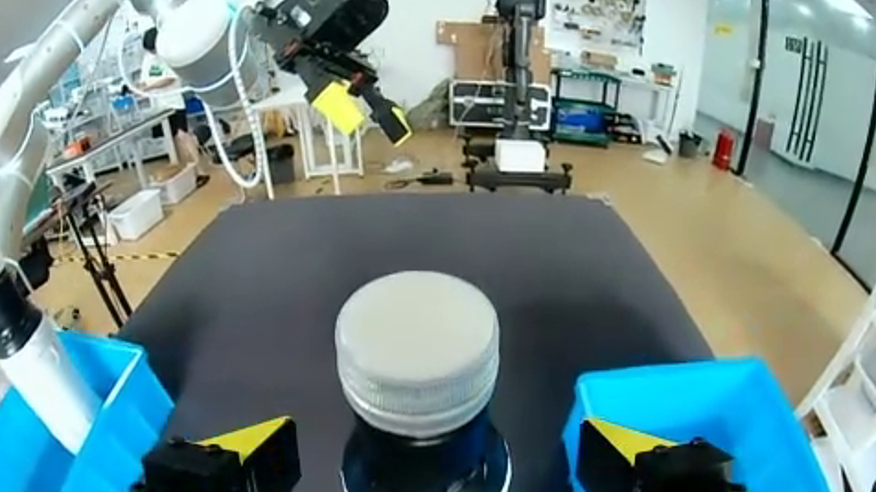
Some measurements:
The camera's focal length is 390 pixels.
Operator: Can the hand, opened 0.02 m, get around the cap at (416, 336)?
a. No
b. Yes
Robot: a.
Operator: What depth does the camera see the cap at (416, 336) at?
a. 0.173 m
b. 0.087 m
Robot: b.
